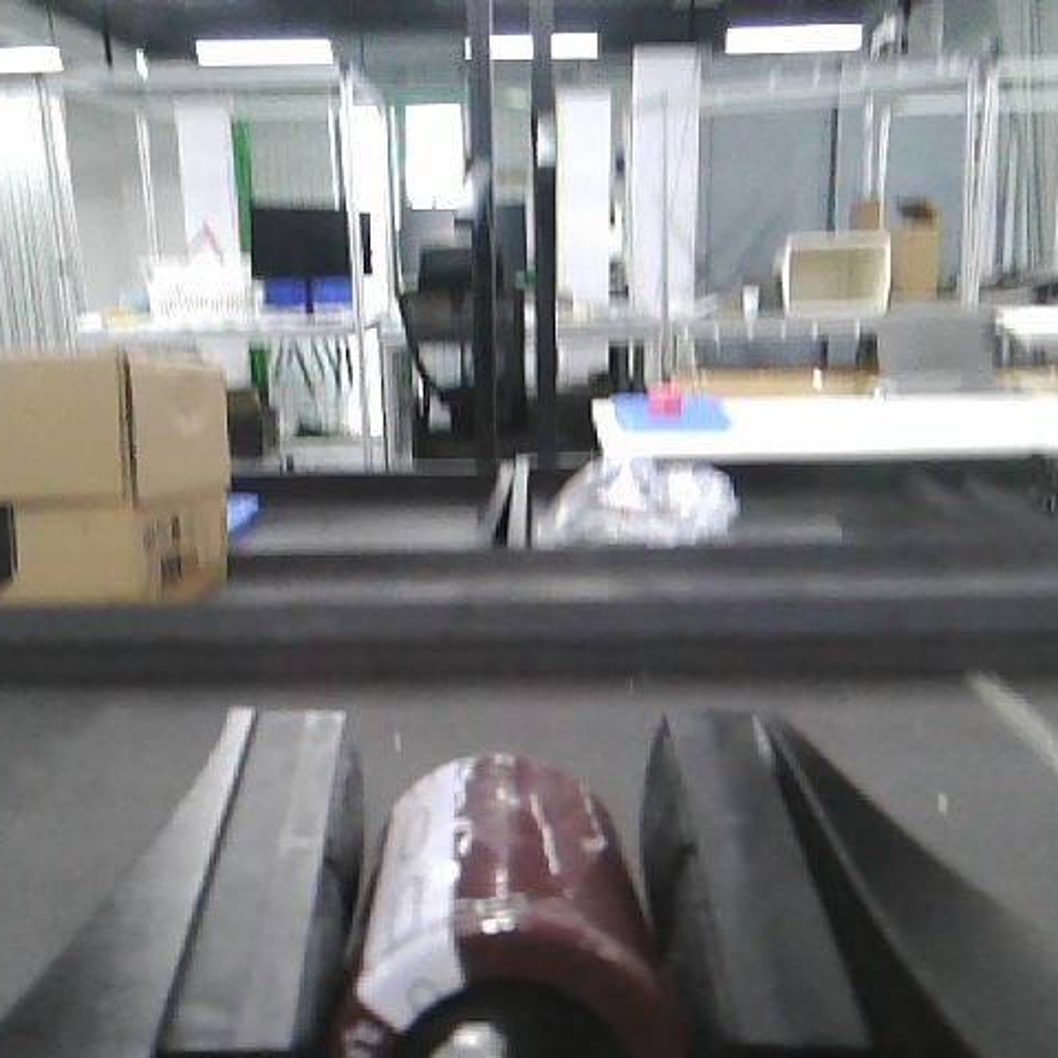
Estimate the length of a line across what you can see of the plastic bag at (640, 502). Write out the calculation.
True span ≈ 25.9 cm
Opposite edges: (554, 502), (737, 502)
Apparent span = 737 - 554 = 183 px
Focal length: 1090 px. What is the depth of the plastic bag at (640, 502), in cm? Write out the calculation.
Distance = focal length × true span / apparent span = 1090 × 25.9 / 183 = 154.3 cm
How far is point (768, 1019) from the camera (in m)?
0.073
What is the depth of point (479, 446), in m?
1.845
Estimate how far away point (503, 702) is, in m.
0.912
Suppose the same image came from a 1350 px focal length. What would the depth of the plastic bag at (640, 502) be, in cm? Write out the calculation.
Distance = focal length × true span / apparent span = 1350 × 25.9 / 183 = 191.1 cm
